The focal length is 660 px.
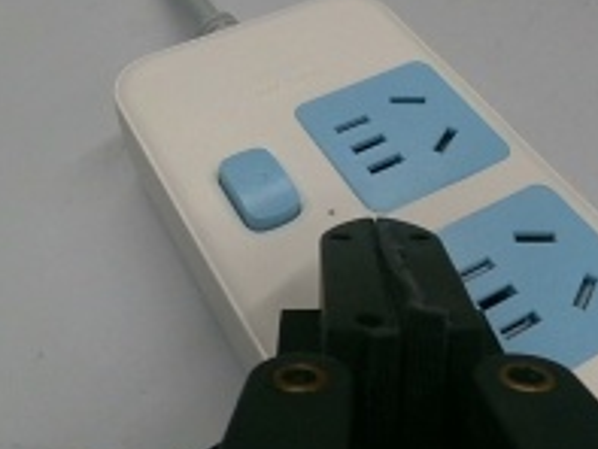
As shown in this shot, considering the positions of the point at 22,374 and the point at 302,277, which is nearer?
the point at 302,277

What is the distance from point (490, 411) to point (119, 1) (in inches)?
7.47

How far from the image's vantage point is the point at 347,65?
0.497 ft

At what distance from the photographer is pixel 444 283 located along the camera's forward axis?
0.085 m

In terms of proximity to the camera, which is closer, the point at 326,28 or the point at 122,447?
the point at 122,447

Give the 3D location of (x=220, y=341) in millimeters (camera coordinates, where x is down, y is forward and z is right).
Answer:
(25, 142, -17)

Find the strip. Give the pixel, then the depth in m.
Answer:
(201, 138), 0.139 m

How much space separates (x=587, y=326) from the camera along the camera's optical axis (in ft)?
0.357

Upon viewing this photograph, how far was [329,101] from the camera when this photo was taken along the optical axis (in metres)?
0.144

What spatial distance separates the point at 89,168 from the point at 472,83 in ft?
0.352

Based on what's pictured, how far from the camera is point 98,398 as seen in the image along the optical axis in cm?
13.5

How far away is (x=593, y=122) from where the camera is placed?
178 millimetres

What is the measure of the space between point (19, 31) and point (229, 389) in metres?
0.136

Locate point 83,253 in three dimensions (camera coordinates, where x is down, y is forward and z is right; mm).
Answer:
(7, 157, -50)

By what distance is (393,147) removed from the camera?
13.5cm

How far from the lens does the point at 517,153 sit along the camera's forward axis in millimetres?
134

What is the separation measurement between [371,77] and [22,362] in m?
0.098
